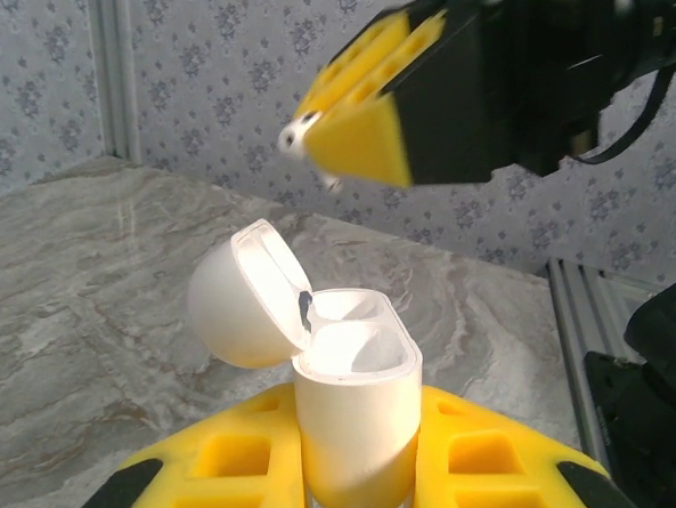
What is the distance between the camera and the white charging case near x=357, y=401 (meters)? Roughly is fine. 0.06 m
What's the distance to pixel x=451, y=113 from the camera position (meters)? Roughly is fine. 0.13 m
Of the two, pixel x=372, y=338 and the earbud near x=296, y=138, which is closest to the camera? pixel x=372, y=338
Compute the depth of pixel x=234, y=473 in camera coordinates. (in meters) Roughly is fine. 0.07 m
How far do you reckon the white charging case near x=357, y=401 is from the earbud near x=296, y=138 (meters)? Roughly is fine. 0.09 m
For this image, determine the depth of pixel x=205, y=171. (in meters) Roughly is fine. 0.78 m
